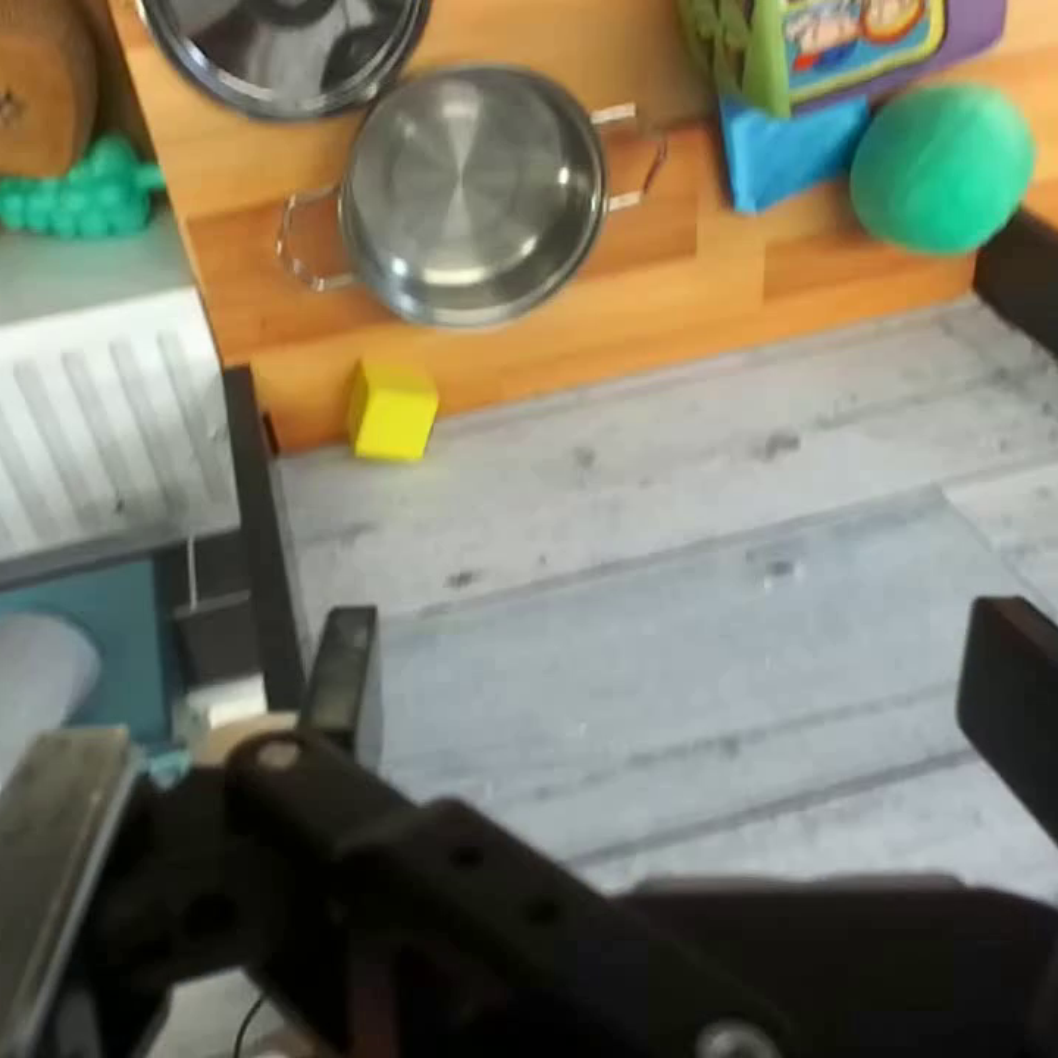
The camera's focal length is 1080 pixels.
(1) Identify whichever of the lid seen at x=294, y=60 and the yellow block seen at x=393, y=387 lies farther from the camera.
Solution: Given the lid seen at x=294, y=60 and the yellow block seen at x=393, y=387, the farther one from the lens is the yellow block.
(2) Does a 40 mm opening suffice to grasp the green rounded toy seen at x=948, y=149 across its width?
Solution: no
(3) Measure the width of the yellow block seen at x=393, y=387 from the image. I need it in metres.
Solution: The yellow block seen at x=393, y=387 measures 0.035 m across.
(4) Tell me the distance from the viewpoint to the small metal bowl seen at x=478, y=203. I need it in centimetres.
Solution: The small metal bowl seen at x=478, y=203 sits 41.4 cm from the camera.
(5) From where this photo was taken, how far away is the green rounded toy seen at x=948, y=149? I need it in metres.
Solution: The camera sees the green rounded toy seen at x=948, y=149 at a depth of 0.411 m.
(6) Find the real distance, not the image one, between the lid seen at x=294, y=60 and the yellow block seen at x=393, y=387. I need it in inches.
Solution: The straight-line distance between the lid seen at x=294, y=60 and the yellow block seen at x=393, y=387 is 5.0 in.
